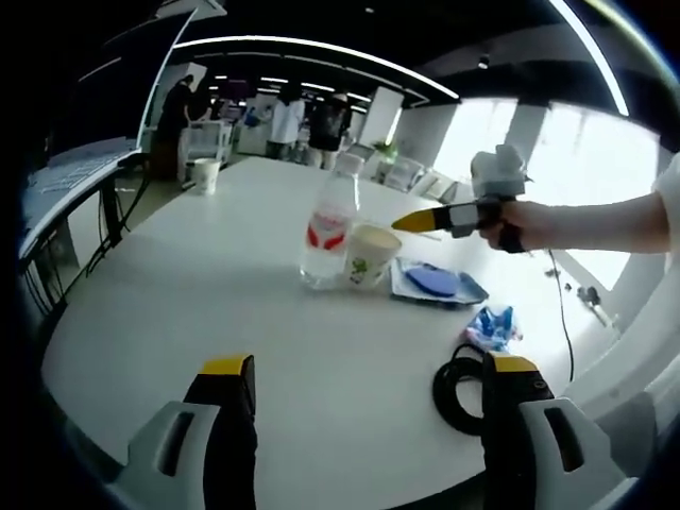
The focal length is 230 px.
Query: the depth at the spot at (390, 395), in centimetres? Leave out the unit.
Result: 19.6
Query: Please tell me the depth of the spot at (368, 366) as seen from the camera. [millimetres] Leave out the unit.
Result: 222
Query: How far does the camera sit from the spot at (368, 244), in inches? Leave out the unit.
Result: 11.1
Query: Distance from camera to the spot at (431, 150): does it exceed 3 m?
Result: yes
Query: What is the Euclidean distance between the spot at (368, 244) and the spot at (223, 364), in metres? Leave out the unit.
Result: 0.224
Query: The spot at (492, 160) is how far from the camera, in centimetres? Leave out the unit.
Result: 23.2
